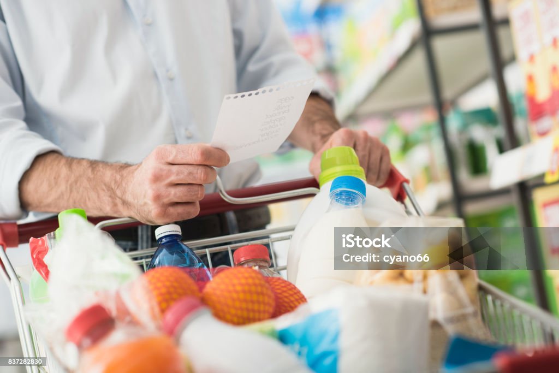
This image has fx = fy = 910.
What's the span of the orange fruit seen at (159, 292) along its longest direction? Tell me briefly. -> Around 2.6 inches long.
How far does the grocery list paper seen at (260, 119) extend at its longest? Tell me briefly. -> 5.7 inches or so.
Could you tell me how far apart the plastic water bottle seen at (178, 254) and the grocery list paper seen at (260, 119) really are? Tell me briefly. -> About 7.5 inches, straight-line.
